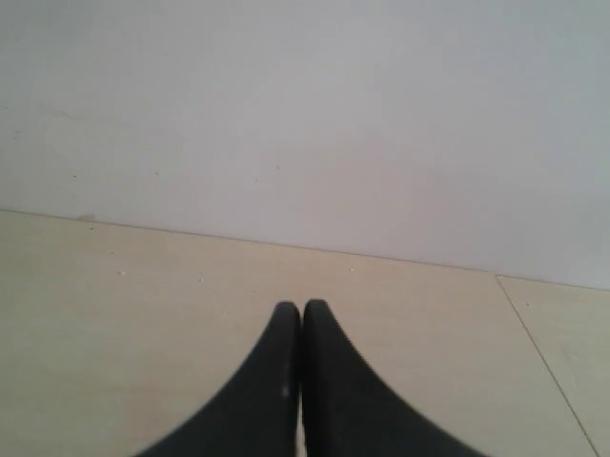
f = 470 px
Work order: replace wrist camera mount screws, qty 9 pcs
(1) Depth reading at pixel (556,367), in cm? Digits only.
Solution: 58.0
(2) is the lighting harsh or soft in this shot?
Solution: soft and fairly dim
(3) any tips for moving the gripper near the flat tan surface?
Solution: go slow, don't scrape it
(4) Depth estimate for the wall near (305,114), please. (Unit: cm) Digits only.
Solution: 54.8
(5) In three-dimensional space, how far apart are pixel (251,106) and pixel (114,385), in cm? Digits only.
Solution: 32.3
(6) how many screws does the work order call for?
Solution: 9 pcs
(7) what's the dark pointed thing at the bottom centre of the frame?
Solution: probably the gripper's fingers
